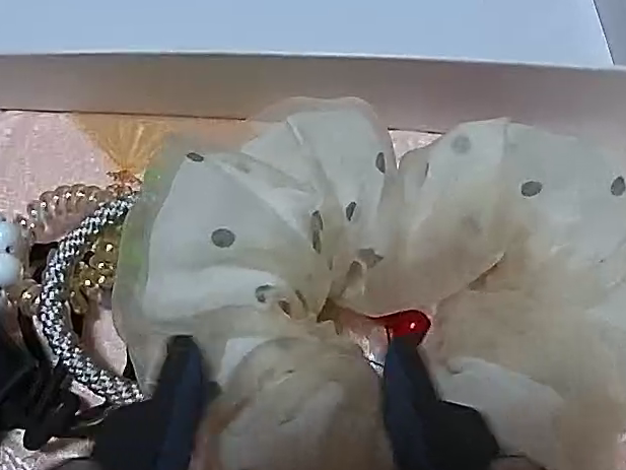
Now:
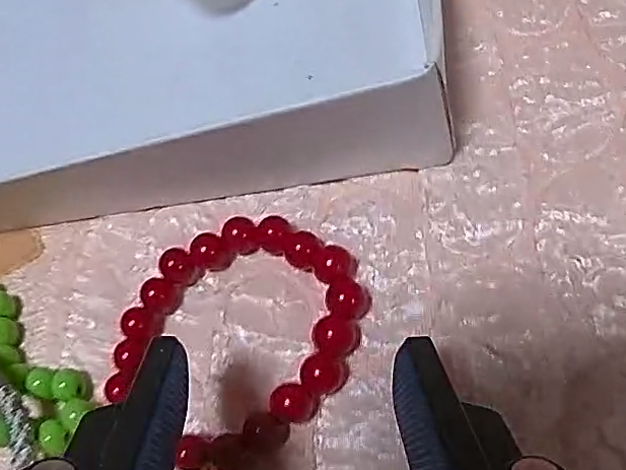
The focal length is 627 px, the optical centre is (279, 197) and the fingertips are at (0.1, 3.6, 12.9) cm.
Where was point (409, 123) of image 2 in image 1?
[618, 109]
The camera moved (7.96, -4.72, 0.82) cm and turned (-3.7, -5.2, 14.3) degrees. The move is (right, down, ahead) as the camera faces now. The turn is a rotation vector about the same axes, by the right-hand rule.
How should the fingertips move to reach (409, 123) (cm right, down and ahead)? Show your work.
Same point in image 1: (618, 109)
Lens distortion: too large to triangulate
Depth ≈ 14.3 cm
Right of the camera = (x − centre x) × depth / focal length = (409 − 279) × 14.3 / 627 = 3.0 cm
Down from the camera = (y − centre y) × depth / focal length = (123 − 197) × 14.3 / 627 = -1.7 cm
Offset = (right, down, depth) − fingertips = (3.0, -1.7, 14.3) − (0.1, 3.6, 12.9) = (2.9, -5.3, 1.4) cm
Would the fingertips close on that exact spot? no
